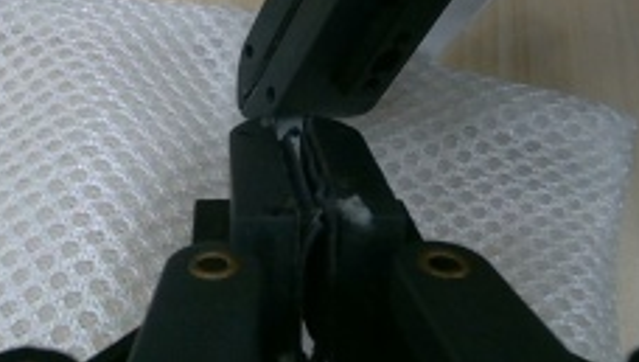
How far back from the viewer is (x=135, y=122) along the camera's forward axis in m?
0.118

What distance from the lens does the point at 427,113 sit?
130 millimetres

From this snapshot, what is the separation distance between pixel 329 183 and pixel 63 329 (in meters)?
0.056

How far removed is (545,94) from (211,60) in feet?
0.229

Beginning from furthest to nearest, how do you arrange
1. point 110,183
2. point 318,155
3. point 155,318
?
point 110,183 → point 318,155 → point 155,318

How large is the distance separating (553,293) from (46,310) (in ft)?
0.298

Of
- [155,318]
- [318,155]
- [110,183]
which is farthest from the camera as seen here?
[110,183]

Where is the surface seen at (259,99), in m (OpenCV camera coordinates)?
(-0.010, -0.014, 0.102)

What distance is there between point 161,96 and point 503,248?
2.86 inches

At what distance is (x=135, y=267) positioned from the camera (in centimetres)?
10.8

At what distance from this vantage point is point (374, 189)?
7.8cm

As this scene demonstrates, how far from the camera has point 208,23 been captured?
130 millimetres

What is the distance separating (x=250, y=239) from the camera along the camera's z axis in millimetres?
75

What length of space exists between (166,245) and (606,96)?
0.368 feet

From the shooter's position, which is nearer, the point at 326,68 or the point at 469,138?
the point at 326,68

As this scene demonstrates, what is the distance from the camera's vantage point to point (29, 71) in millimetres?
117

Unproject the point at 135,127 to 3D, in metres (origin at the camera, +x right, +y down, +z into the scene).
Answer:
(-0.037, -0.011, 0.117)

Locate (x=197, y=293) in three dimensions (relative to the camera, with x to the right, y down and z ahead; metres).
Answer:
(-0.013, 0.012, 0.065)

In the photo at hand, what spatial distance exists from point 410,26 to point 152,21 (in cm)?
5.8

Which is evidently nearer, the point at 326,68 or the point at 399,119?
the point at 326,68

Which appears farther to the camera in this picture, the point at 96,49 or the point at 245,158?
the point at 96,49

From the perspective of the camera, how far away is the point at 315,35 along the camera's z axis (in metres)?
0.101

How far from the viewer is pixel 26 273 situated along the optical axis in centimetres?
10.4
